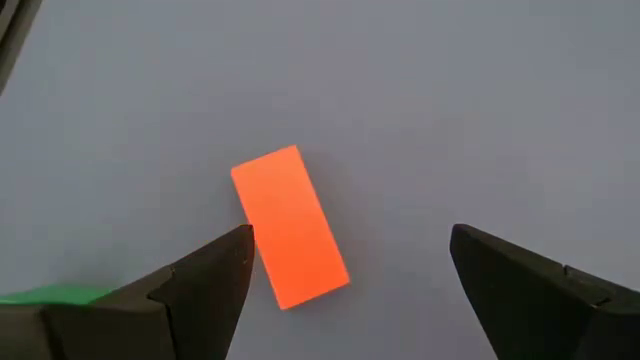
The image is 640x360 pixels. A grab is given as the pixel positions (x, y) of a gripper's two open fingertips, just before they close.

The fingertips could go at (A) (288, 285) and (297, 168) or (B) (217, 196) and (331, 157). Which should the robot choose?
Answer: B

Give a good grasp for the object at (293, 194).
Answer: [[238, 247], [346, 203]]

